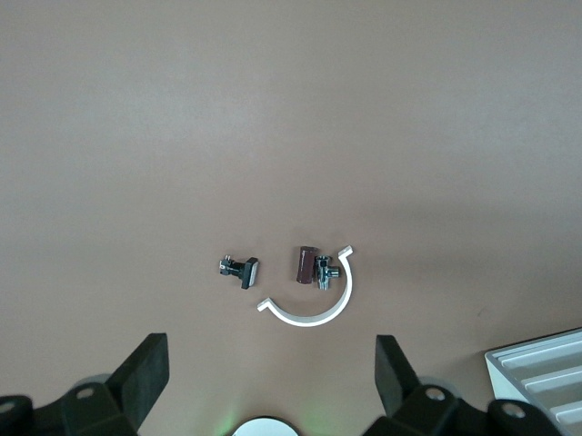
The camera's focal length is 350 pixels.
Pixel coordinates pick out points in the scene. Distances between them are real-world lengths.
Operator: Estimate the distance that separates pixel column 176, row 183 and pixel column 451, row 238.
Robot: Roughly 486 mm.
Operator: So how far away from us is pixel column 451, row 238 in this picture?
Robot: Roughly 611 mm.
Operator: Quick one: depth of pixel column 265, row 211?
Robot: Roughly 614 mm.
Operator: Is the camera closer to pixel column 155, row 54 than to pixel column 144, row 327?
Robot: Yes.
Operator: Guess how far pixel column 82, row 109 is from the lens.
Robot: Roughly 591 mm.
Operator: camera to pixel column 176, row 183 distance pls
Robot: Roughly 610 mm.
